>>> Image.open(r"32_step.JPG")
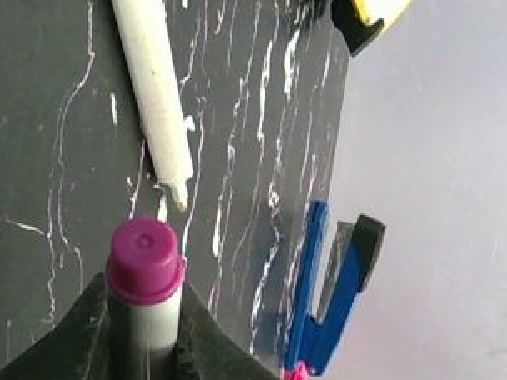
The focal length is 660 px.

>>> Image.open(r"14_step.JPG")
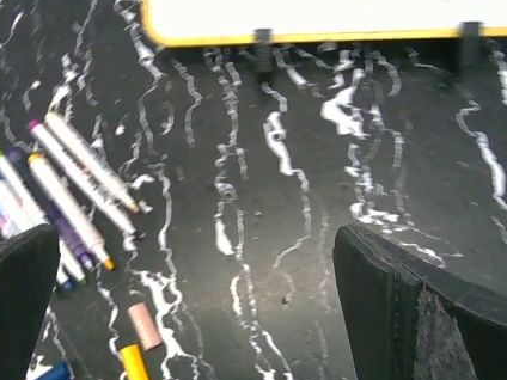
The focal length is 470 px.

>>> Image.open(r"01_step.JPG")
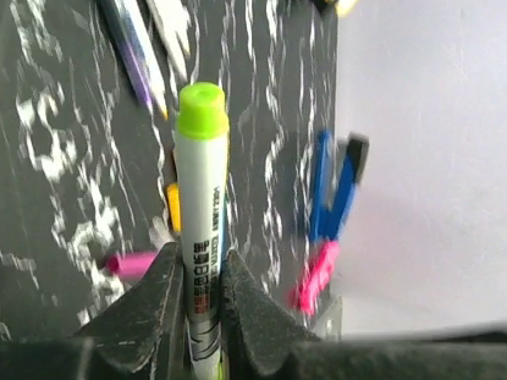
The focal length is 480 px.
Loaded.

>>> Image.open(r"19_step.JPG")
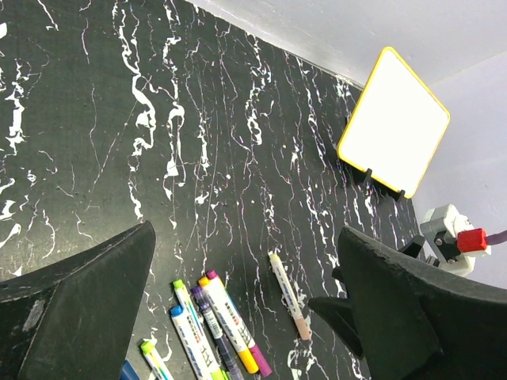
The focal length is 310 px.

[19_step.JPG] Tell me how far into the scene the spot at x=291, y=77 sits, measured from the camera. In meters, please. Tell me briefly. About 0.563 metres.
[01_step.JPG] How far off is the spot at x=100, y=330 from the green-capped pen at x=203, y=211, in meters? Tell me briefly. Somewhere around 0.036 metres.
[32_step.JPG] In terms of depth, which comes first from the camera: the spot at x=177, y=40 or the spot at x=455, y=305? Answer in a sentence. The closer one is the spot at x=177, y=40.
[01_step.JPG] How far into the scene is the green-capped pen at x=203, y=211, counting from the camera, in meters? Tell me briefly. 0.106 metres.
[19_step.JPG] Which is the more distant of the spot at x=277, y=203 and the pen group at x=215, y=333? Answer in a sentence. That would be the spot at x=277, y=203.
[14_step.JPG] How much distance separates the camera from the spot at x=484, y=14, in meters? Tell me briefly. Looks like 0.336 metres.
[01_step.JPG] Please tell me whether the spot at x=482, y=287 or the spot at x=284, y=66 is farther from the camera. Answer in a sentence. That would be the spot at x=482, y=287.
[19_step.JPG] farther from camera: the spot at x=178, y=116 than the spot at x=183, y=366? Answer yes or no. yes
